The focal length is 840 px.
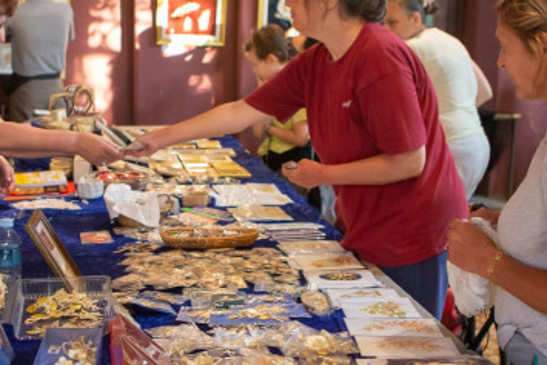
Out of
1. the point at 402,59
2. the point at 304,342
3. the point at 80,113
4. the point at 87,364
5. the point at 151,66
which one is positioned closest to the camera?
the point at 87,364

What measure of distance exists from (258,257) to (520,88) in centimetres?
118

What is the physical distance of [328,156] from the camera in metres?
2.93

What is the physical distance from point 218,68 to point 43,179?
4.56m

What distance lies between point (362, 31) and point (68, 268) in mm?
1202

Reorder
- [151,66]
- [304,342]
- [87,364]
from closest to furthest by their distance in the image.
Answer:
[87,364] < [304,342] < [151,66]

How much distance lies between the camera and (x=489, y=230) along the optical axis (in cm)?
206

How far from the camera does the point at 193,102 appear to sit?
27.7 ft

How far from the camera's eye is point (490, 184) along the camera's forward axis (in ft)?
28.7

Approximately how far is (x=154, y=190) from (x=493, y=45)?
5.56 metres

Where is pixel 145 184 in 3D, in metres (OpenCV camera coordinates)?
(-0.63, 0.01, 4.10)

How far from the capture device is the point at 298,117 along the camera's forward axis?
4953 mm

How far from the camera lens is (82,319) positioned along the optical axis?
2.16 m

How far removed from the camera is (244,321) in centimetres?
229

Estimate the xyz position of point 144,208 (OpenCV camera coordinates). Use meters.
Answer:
(-0.51, 0.10, 3.30)

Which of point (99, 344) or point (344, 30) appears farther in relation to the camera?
point (344, 30)

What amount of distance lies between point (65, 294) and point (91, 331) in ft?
1.20

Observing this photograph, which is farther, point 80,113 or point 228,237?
point 80,113

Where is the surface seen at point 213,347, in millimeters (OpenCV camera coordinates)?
(-151, 412, 2091)

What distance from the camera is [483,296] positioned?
2090 millimetres

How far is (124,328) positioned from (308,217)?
1.65 meters

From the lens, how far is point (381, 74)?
265 centimetres
